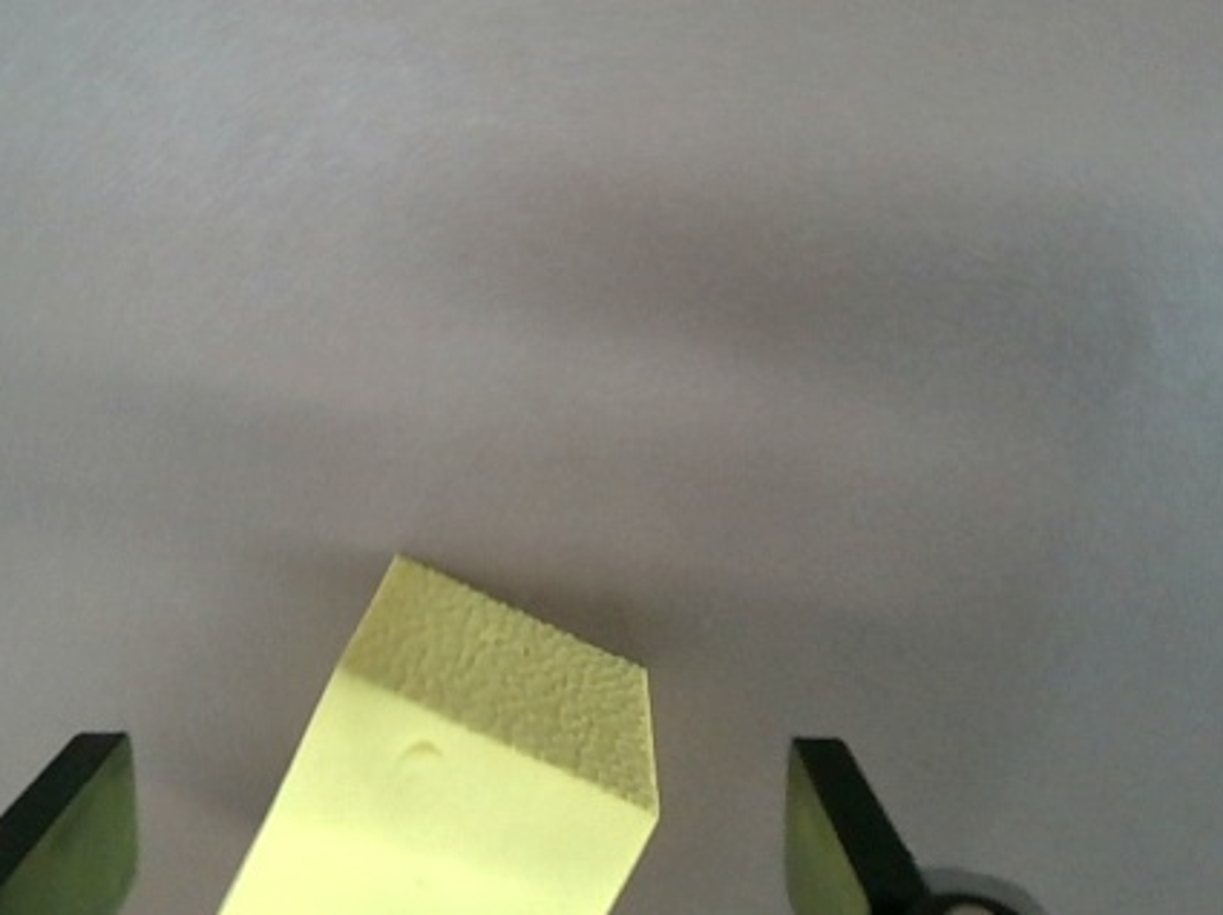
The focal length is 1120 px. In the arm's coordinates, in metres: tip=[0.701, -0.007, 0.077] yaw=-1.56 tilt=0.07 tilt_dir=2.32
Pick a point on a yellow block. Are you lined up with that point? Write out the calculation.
Yellow block: at (467, 807)
Going straight down, the gripper lands at: (475, 731)
Gap right in the picture ≈ -0.001 m
Gap up in the picture ≈ -0.013 m
Picture right, in the arm's axes = (cos(yaw), sin(yaw)) = (cos(-1.56), sin(-1.56)) = (0.011, -1.000)
Picture up, in the arm's axes = (-sin(yaw), cos(yaw)) = (1.000, 0.011)
Move = gap right × picture right + gap up × picture up = -0.001 × (0.011, -1.000) + (-0.013) × (1.000, 0.011) = (-0.013, 0.001) m
Goal = tip + move = (0.701, -0.007) + (-0.013, 0.001) = (0.688, -0.006) m
Distance to move = √((-0.013)² + 0.001²) = 0.013 m
Lined up (within 0.02 m)? 0.013 < 0.02, so yes
